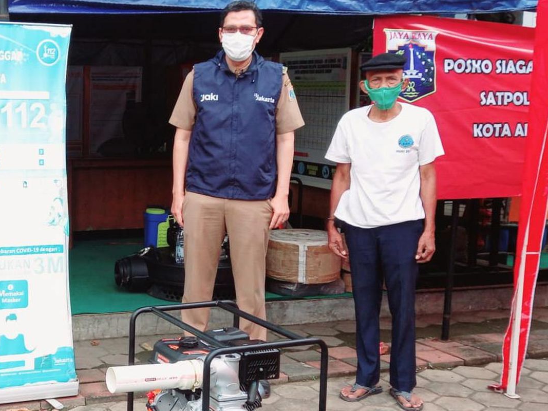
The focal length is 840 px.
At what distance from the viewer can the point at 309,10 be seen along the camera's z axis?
539 cm

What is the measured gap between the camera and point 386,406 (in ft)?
16.0

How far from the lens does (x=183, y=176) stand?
472 cm

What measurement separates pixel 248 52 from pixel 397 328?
176 centimetres

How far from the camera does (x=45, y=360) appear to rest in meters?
4.59

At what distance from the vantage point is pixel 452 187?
19.2ft

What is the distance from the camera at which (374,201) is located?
4675mm

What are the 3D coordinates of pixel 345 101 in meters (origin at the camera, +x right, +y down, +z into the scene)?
(0.62, -0.90, 7.30)

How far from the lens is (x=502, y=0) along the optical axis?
18.8ft

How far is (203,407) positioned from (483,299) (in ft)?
15.5

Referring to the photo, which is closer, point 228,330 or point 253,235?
point 228,330

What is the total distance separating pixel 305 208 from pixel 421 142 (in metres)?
3.87

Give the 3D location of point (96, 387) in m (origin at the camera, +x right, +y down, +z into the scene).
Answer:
(-1.02, 1.05, 4.88)

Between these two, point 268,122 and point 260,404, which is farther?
point 268,122

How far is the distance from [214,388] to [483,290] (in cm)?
449

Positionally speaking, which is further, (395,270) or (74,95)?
(74,95)

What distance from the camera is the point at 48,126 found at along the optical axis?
4.46 meters

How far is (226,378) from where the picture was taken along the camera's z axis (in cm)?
312

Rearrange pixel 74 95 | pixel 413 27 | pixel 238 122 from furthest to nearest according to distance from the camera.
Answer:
pixel 74 95
pixel 413 27
pixel 238 122

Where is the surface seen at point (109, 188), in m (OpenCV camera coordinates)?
(-1.69, -0.18, 8.68)

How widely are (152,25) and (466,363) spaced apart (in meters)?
4.77

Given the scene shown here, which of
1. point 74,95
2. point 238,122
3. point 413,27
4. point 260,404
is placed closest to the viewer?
point 260,404

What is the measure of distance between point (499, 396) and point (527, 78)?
2307 mm
